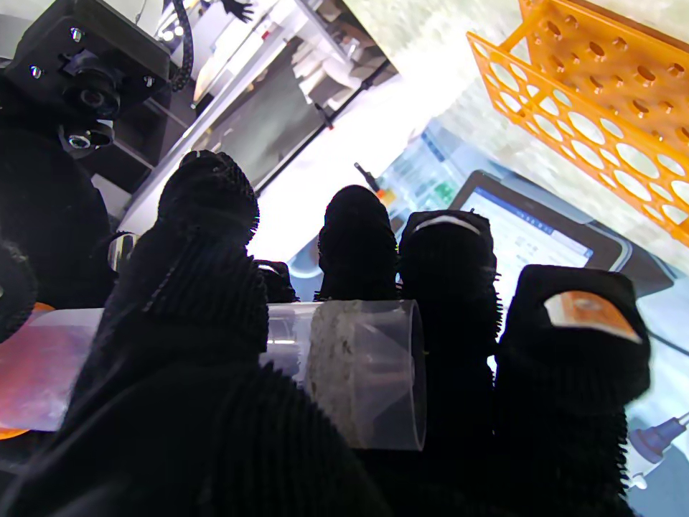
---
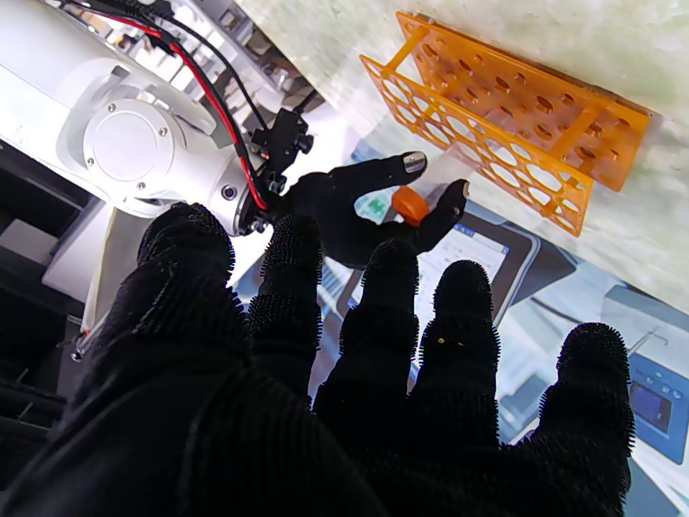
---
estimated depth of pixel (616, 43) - 0.20 meters.
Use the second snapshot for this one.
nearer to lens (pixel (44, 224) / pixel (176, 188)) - Pixel (176, 188).
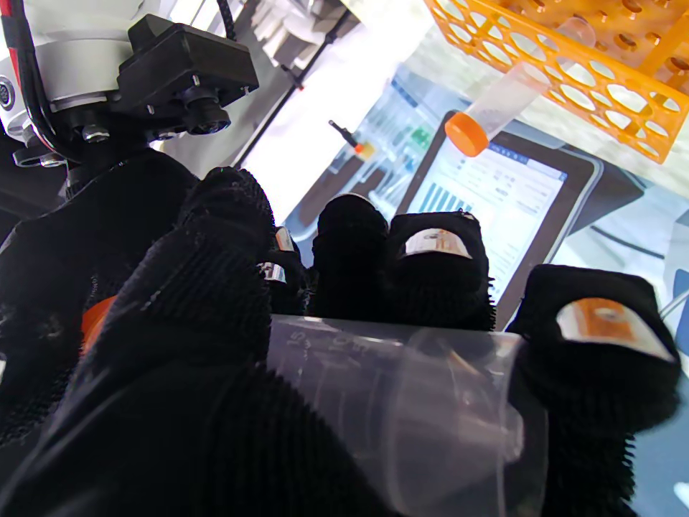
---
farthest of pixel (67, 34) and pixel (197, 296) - Pixel (67, 34).
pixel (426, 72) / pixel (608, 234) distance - 0.52 meters.
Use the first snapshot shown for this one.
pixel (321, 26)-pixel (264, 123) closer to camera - Pixel (321, 26).
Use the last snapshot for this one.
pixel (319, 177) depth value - 1.13 meters.
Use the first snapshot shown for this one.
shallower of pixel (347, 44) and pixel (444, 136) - Pixel (444, 136).
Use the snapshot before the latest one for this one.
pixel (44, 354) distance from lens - 3.98 meters.
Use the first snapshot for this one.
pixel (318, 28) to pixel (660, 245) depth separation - 1.30 meters.
